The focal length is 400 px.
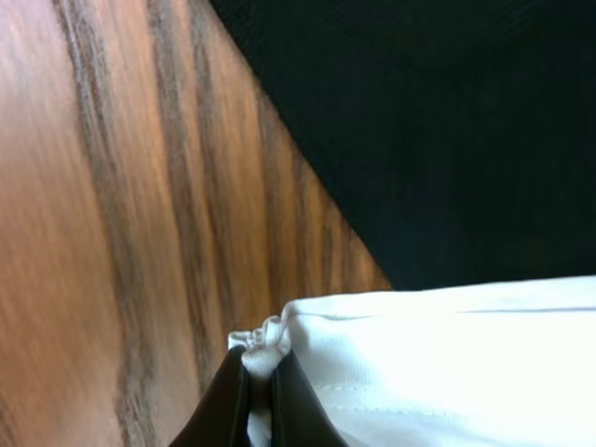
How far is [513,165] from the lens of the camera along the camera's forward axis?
88 mm

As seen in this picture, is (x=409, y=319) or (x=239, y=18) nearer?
(x=239, y=18)

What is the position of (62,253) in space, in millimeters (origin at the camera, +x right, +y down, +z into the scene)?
(-54, 7, 88)

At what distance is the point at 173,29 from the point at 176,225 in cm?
4.0

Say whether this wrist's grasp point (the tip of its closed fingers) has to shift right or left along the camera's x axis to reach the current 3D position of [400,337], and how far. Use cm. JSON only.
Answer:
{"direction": "right", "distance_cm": 3.3}

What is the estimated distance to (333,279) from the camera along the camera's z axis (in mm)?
94

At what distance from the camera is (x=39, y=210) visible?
0.09 m

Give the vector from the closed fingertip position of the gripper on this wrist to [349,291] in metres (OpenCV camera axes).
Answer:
(0.021, -0.018, 0.001)

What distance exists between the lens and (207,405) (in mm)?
65

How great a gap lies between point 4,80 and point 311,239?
0.07 meters

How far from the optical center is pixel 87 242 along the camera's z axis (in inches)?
3.45

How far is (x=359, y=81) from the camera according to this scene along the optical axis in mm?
82

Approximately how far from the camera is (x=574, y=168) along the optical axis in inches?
3.52

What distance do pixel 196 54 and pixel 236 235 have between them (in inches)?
1.52

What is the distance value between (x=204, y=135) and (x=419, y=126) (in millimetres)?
45

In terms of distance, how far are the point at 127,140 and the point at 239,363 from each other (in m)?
0.05

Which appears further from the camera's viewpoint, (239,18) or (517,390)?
(517,390)

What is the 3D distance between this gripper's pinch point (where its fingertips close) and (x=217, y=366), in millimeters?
12

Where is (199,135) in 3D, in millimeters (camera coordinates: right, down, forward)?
(-21, -18, 83)

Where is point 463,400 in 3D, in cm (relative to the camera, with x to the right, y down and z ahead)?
(4.1, 4.5, 10.4)

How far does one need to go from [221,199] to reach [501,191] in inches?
2.36

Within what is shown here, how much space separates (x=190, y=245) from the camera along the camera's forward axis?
3.53 inches

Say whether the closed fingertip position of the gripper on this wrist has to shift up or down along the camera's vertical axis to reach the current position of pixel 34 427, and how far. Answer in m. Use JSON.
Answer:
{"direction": "down", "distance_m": 0.020}

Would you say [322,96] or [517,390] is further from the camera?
[517,390]

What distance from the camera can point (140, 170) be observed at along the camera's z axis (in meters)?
0.08
